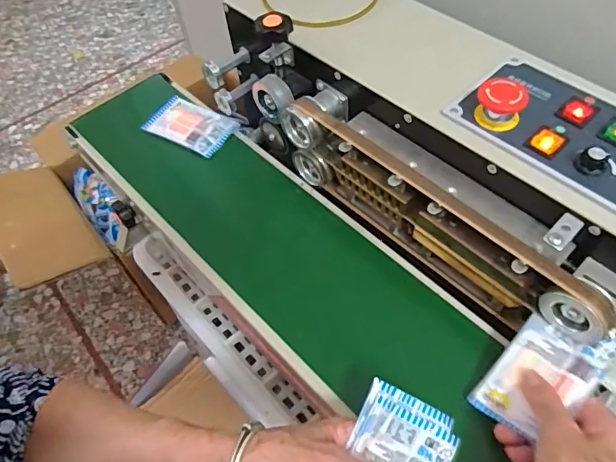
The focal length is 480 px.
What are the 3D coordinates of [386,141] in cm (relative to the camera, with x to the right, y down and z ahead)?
(7.4, -8.4, 44.9)

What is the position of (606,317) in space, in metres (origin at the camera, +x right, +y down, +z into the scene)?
(0.216, 0.063, 0.346)

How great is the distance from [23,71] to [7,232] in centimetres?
89.3

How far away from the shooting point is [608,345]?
1.189ft

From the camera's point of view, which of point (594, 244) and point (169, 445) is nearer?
point (169, 445)

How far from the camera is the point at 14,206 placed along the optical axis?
2.406 feet

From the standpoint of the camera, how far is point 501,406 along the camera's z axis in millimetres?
371

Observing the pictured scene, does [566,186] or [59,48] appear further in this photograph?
[59,48]

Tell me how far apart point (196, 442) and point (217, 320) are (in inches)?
11.06

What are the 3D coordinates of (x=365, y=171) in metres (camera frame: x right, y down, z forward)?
(0.056, -0.057, 0.462)

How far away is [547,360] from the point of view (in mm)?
373

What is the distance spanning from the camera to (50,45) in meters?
1.452

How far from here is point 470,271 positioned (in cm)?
42.9

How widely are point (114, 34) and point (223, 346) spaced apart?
1.262 m

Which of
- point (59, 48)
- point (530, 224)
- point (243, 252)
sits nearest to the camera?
point (530, 224)

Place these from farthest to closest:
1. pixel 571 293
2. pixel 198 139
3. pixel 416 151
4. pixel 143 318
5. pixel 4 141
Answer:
pixel 4 141 → pixel 143 318 → pixel 198 139 → pixel 416 151 → pixel 571 293

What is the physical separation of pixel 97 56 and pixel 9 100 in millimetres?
271

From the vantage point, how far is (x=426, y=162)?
0.430 metres

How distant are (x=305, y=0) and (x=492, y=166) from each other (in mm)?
310

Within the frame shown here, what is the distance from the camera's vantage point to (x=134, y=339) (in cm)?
91.3

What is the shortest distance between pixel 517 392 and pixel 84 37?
157.3 cm

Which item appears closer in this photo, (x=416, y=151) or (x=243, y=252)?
(x=416, y=151)

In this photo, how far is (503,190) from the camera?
0.393 m
